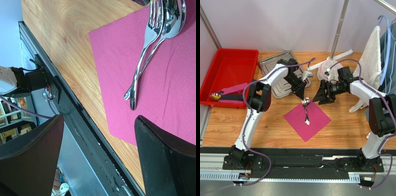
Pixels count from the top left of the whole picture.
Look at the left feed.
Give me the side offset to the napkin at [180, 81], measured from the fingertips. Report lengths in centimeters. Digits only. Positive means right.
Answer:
+9.2
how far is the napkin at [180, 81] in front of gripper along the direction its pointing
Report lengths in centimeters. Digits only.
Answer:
5.6
